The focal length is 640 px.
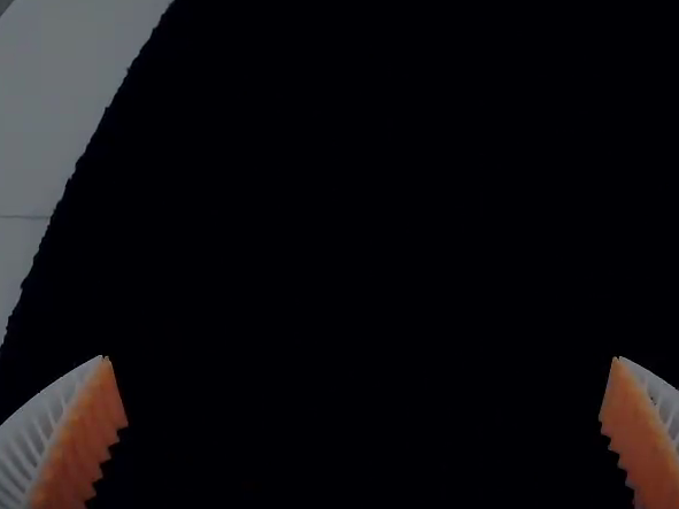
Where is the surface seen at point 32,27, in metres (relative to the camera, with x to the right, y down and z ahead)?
(-0.255, -0.189, 0.425)

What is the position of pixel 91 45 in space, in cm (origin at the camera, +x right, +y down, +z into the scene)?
(-17.8, -14.9, 39.3)

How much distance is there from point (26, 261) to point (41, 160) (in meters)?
0.07

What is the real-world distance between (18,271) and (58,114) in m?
0.12

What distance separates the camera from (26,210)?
0.31 m

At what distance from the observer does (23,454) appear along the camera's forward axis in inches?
3.61

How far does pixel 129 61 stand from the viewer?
0.38 m

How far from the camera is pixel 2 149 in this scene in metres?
0.34

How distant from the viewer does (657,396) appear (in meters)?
0.09

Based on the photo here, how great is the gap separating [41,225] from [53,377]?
0.324 ft

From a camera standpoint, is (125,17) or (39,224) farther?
(125,17)

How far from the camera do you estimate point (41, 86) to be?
0.37 meters

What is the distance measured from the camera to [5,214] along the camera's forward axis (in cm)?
30.6

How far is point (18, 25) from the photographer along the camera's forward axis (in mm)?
432

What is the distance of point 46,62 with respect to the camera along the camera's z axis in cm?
38.8

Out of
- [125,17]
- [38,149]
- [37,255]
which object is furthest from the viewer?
[125,17]

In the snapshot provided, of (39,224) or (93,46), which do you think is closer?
(39,224)

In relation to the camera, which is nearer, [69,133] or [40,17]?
[69,133]

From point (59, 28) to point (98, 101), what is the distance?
127 millimetres

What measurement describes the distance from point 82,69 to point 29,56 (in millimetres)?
68

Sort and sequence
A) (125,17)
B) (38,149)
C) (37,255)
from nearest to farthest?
1. (37,255)
2. (38,149)
3. (125,17)

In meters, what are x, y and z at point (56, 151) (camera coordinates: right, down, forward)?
(-0.167, -0.062, 0.332)

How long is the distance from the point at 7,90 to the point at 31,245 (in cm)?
16.0
